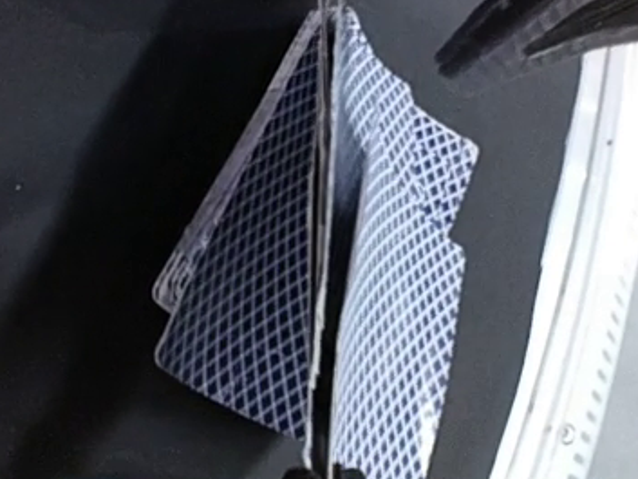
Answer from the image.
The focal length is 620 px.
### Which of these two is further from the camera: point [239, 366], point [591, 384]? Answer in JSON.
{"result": "point [591, 384]"}

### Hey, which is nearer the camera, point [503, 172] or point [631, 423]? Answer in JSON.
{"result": "point [503, 172]"}

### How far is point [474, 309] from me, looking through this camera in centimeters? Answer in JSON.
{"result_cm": 20.5}

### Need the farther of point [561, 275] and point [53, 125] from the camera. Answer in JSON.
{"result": "point [561, 275]"}

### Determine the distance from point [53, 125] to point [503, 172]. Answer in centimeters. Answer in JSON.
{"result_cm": 16.2}

